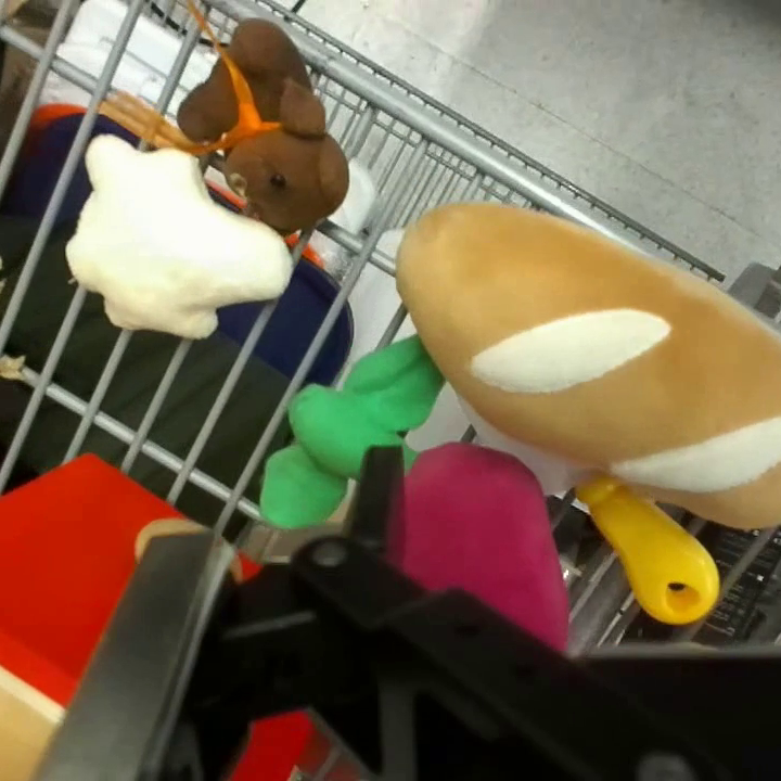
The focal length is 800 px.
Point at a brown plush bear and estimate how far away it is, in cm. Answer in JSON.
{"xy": [252, 115], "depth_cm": 22.6}
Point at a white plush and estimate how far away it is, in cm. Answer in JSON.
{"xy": [180, 258], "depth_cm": 23.9}
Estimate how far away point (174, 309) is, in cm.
24.8
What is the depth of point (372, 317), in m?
0.690
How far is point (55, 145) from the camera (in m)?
0.659
